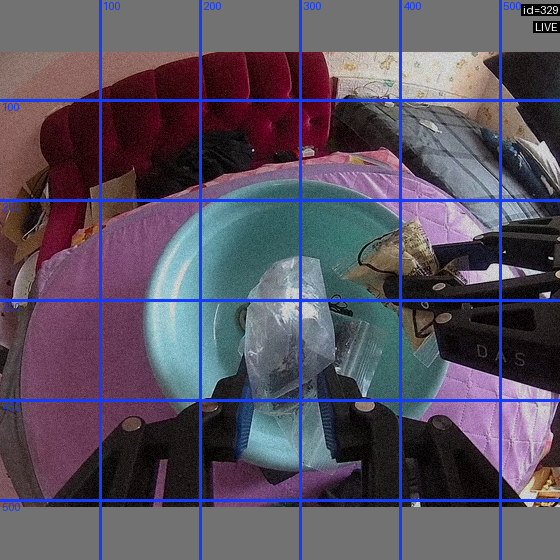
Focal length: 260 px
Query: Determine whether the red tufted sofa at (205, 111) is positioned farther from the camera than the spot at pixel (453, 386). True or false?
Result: true
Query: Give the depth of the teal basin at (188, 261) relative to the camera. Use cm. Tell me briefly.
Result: Estimated at 23.9 centimeters.
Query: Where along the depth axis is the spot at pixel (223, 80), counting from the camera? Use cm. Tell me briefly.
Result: Roughly 75.0 centimeters from the viewpoint.
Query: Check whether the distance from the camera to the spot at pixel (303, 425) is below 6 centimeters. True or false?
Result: false
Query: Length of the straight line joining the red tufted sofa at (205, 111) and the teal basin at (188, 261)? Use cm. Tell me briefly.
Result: My estimate is 88.3 centimeters.
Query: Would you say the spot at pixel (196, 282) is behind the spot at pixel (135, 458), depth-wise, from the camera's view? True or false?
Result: true
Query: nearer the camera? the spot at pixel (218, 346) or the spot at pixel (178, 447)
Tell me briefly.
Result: That's the spot at pixel (178, 447).
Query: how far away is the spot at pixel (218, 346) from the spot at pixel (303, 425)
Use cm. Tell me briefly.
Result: roughly 15.7 centimeters
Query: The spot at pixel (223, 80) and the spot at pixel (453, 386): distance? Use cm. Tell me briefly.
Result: ~111.5 centimeters
